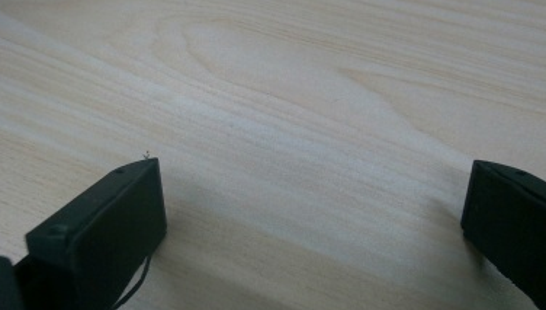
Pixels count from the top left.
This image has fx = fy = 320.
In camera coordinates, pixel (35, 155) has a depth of 11 cm.
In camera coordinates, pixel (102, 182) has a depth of 7 cm.
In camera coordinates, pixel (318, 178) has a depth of 11 cm.
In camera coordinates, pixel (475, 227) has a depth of 8 cm.
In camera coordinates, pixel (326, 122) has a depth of 11 cm.
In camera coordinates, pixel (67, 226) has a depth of 6 cm.
